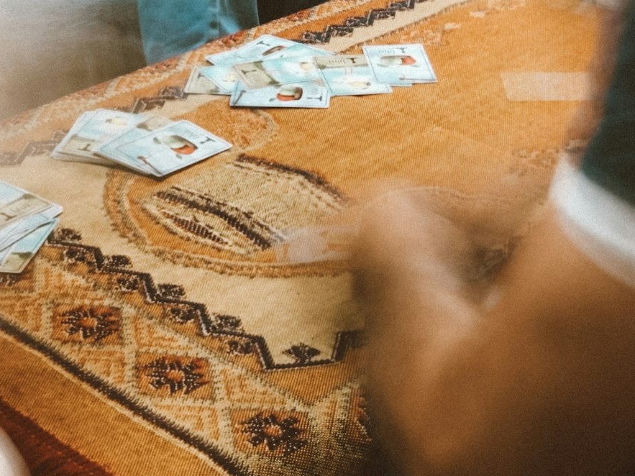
> Camera-to-card with printed image near (166, 149) range?
(A) 28 inches (B) 100 inches (C) 65 inches (D) 42 inches
(D)
> Point (179, 320) is how far from the camera?
(A) 12 inches (B) 21 inches (C) 7 inches (D) 36 inches
(D)
> Is point (138, 275) located more distant from the camera compared to point (599, 218)?
(A) Yes (B) No
(A)
> Compute the norm of the vector from point (599, 218) to the card with printed image near (166, 149).
(A) 8 inches (B) 4 inches (C) 18 inches
(C)
> What's the length of the vector from point (179, 320) to point (138, 275)?
(A) 1 inch (B) 3 inches (C) 2 inches (D) 5 inches
(C)
> How far back from the lens is point (318, 299)?
(A) 9 inches (B) 37 inches (C) 23 inches (D) 14 inches
(B)
